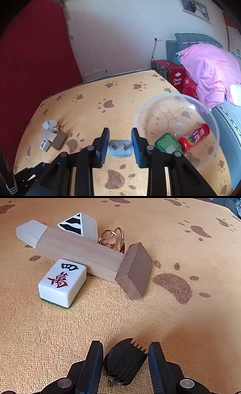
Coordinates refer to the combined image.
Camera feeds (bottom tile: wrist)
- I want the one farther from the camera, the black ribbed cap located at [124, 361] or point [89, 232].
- My answer is point [89, 232].
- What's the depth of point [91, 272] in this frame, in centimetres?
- Estimated at 18.2 cm.
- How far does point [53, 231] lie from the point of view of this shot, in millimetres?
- The camera is 175 mm from point [53, 231].
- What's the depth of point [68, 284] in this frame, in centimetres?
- About 15.1 cm.
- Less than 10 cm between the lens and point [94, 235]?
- no
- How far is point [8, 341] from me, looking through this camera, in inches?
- Around 5.0 in.
